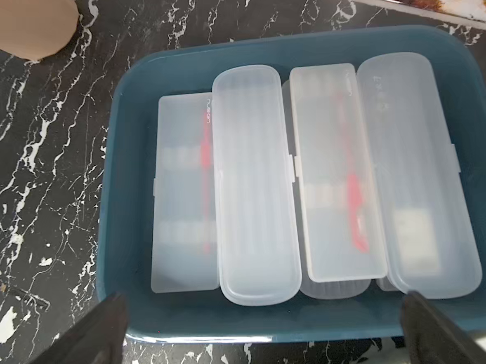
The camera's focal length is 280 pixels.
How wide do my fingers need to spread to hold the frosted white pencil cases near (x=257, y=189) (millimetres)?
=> 75
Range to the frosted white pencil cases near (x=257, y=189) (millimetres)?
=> 270
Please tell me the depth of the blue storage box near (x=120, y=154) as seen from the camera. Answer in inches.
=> 10.6
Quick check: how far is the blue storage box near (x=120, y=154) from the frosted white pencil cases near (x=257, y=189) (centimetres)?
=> 13.6
